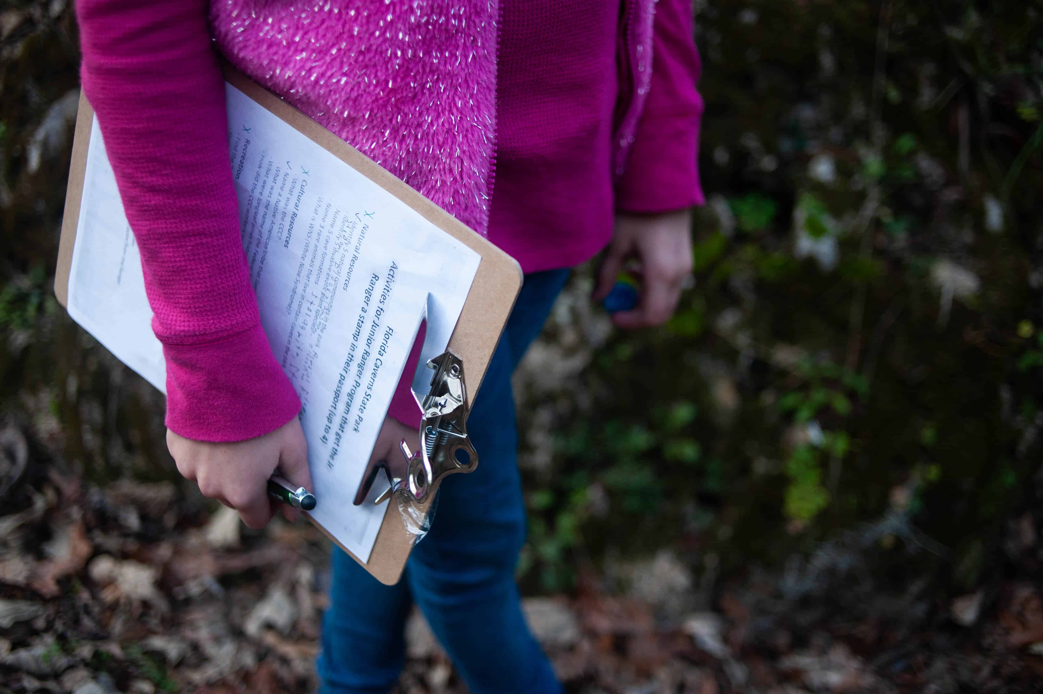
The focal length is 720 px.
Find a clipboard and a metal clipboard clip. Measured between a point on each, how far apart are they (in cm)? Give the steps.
Clipboard: pixel (463, 336), depth ≈ 45.4 cm
Metal clipboard clip: pixel (433, 438), depth ≈ 47.0 cm
Difference across the image ≈ 7.0 cm
Depth difference = 47.0 − 45.4 = 1.6 cm
Total distance = √(difference across the image² + depth difference²) = √(7.0² + 1.6²) = 7.2 cm
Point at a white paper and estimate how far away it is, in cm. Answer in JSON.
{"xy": [302, 293], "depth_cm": 49.8}
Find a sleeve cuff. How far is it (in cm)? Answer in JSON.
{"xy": [227, 389], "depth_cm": 46.1}
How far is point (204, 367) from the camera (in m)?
0.457
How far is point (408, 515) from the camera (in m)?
0.484
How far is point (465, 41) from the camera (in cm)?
46.2
